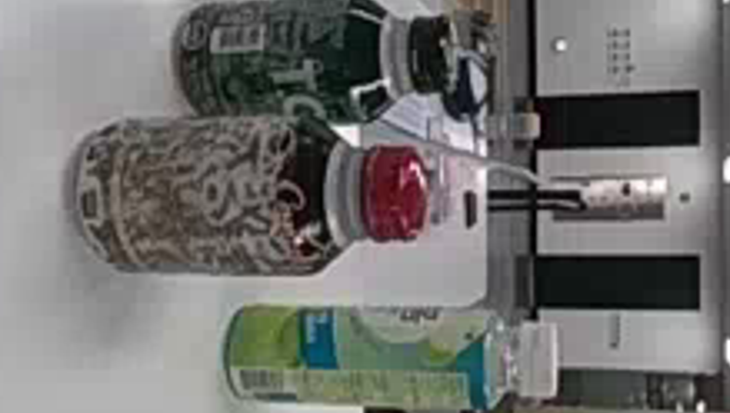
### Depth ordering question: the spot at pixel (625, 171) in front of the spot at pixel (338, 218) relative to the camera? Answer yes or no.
no

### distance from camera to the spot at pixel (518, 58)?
8.42 metres

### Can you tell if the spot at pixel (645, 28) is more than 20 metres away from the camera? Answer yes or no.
no

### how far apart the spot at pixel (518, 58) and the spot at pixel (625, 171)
1.82 metres

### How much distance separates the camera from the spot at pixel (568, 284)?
8.20 metres

